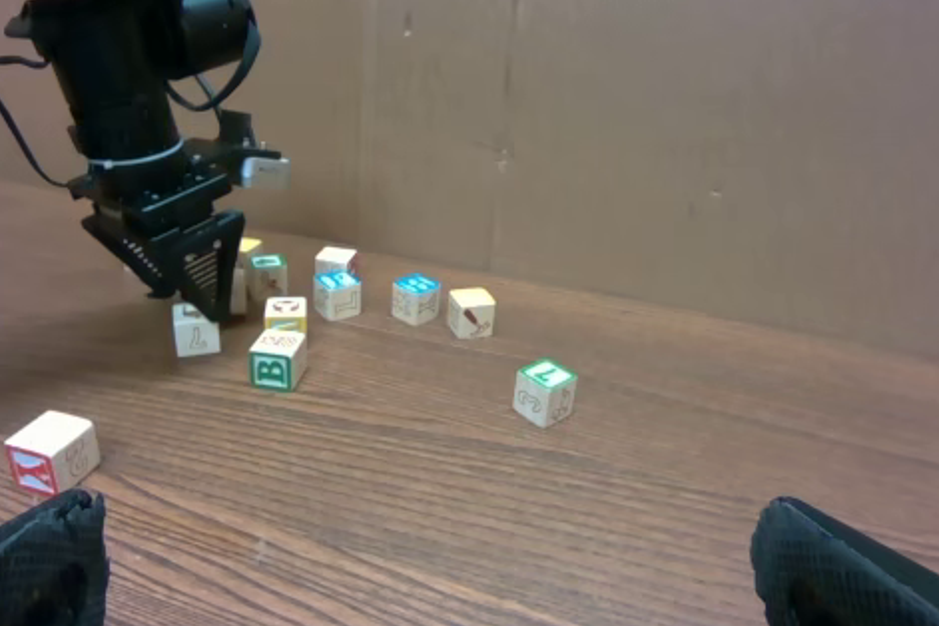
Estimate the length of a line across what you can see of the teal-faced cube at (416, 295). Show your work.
Physical size: about 4.1 cm
Opposite edges: (416, 274), (416, 323)
Apparent size = 323 - 274 = 49 px
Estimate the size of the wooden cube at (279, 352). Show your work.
Physical size: about 4.1 cm
Opposite edges: (279, 331), (279, 391)
Apparent size = 391 - 331 = 60 px
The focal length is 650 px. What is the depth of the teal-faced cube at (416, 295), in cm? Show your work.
Depth = focal length * physical size / apparent size = 650 * 4.1 / 49 = 54.4 cm
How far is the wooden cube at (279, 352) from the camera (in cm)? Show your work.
Depth = focal length * physical size / apparent size = 650 * 4.1 / 60 = 44.4 cm
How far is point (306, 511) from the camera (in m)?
0.345
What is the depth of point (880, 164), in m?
0.510
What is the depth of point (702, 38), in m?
0.518
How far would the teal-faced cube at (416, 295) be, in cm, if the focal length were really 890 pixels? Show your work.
Depth = focal length * physical size / apparent size = 890 * 4.1 / 49 = 74.5 cm
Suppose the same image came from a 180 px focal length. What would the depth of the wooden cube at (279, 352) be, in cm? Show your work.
Depth = focal length * physical size / apparent size = 180 * 4.1 / 60 = 12.3 cm
